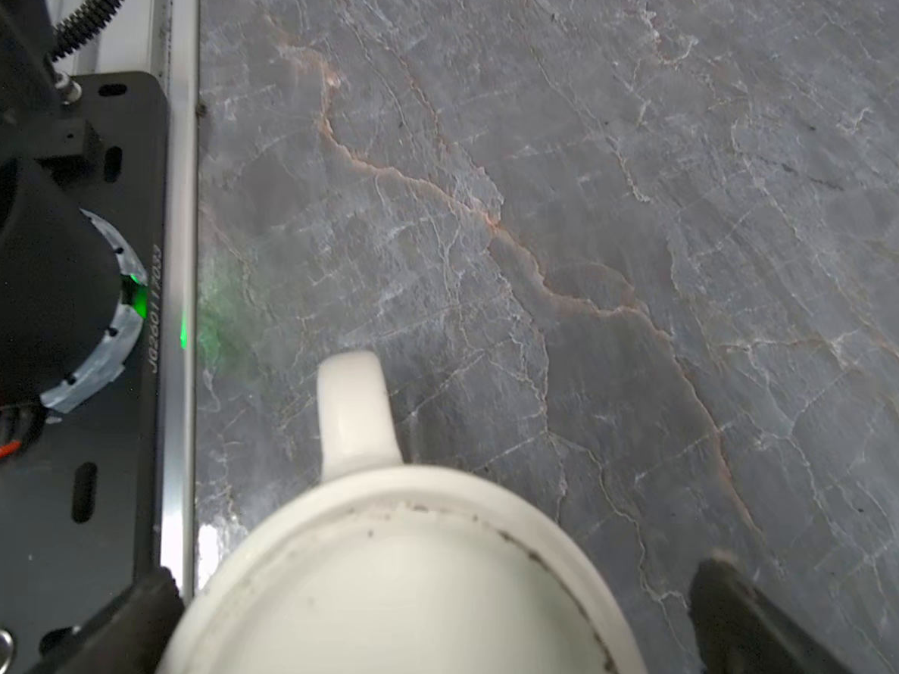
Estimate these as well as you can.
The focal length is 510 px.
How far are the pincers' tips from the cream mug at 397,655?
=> 1.6cm
